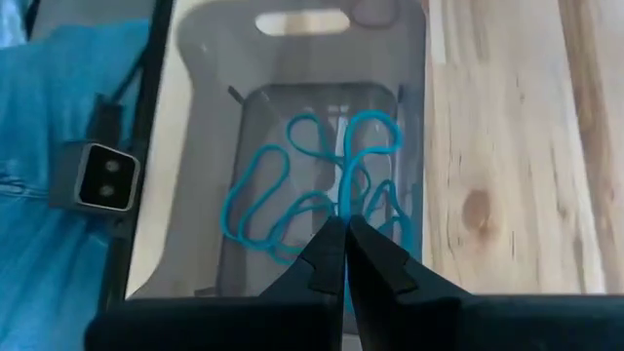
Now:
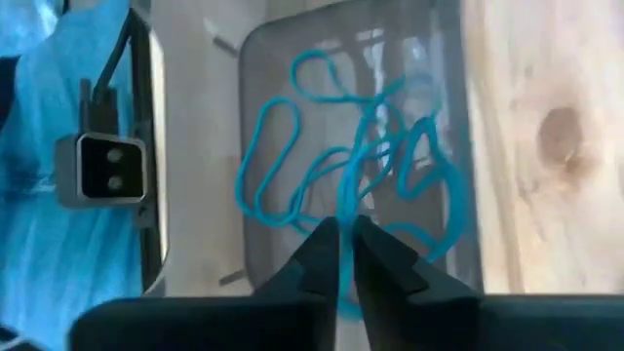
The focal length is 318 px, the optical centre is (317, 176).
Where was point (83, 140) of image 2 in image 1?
[92, 148]
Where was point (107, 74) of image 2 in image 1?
[118, 93]
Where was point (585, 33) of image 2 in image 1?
[495, 142]
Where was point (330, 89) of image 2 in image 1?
[316, 145]
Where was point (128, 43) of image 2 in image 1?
[139, 70]
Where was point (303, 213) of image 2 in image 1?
[280, 241]
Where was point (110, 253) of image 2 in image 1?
[47, 265]
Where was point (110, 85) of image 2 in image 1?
[120, 103]
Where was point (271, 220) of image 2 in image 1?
[250, 245]
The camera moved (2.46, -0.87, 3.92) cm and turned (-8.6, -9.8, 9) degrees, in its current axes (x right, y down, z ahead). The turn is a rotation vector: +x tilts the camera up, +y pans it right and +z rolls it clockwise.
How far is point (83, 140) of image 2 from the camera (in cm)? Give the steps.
Match in image 1: (92, 148)
Lens distortion: small
With the camera's turn undone = (92, 148) rotated by (8.6, 9.8, -9) degrees = (158, 133)
Shift in x = 158 − 83 = 75 px
Pixels from centre = 158 − 317 = -159 px
Depth = (focal length × move right − pixels from centre × move ahead) / shift = (318 × 2.46 − (-159) × 3.92) / 75 = (782.28 − (-623.28)) / 75 = 1405.56 / 75 = 18.7 cm
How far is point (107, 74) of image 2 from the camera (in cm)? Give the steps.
Match in image 1: (118, 93)
Lens distortion: small
With the camera's turn undone = (118, 93) rotated by (8.6, 9.8, -9) degrees = (167, 77)
Shift in x = 167 − 107 = 60 px
Pixels from centre = 167 − 317 = -150 px
Depth = (focal length × move right − pixels from centre × move ahead) / shift = (318 × 2.46 − (-150) × 3.92) / 60 = (782.28 − (-588)) / 60 = 1370.28 / 60 = 22.8 cm
